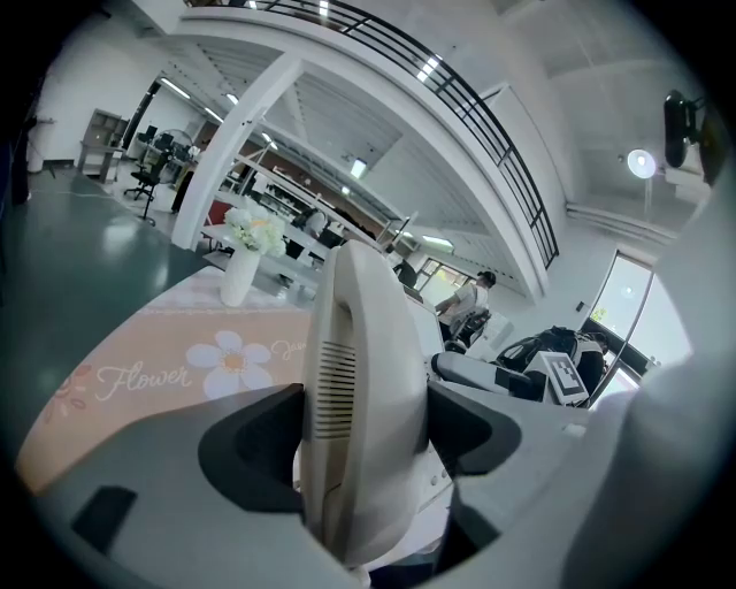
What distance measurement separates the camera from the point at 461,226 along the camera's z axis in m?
2.913

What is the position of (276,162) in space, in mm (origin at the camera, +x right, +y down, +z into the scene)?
(-3036, -4492, 4657)

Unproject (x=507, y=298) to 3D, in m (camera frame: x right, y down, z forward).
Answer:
(3.000, 0.072, 3.095)

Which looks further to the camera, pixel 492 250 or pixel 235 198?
pixel 492 250

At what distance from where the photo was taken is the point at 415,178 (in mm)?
2611

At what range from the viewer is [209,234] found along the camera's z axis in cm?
145.8

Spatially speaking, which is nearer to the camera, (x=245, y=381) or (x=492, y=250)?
(x=245, y=381)

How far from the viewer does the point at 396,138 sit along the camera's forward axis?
6.464ft

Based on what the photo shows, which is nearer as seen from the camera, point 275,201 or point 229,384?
point 229,384

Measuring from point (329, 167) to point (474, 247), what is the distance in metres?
3.303

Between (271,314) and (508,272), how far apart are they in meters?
4.270

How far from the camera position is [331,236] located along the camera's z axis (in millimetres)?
2370

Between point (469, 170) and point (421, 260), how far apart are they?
371.3 cm

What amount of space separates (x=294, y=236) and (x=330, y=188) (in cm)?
476.4

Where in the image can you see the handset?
[362, 380]

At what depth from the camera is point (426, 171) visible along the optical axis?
7.406 ft

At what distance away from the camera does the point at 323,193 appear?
5413 millimetres

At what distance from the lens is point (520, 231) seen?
193.9 cm
